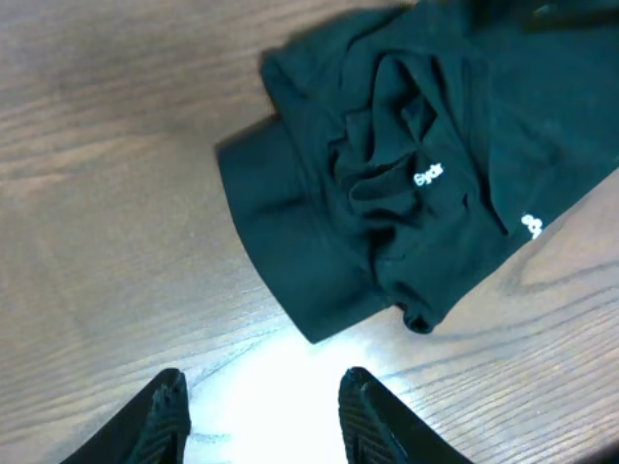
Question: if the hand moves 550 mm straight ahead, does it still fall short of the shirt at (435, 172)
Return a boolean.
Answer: False

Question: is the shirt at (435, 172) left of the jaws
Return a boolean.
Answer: False

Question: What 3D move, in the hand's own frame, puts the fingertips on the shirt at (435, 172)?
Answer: Right: 129 mm; down: 26 mm; forward: 244 mm

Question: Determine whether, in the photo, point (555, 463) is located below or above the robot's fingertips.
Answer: Below

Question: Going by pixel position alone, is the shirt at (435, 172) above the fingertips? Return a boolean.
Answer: True

